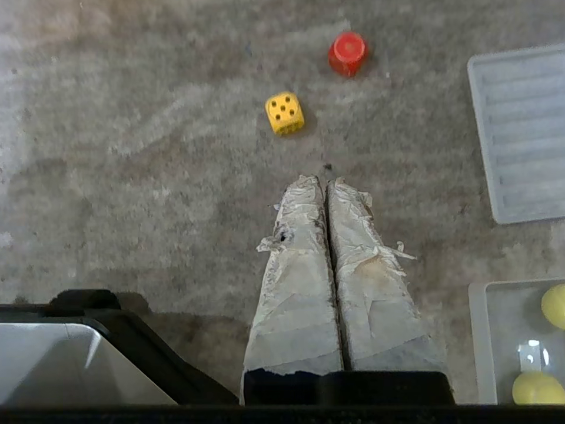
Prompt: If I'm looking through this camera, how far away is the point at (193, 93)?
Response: Approximately 640 millimetres

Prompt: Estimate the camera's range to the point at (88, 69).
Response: Approximately 659 millimetres

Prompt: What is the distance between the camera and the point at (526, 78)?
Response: Approximately 597 millimetres

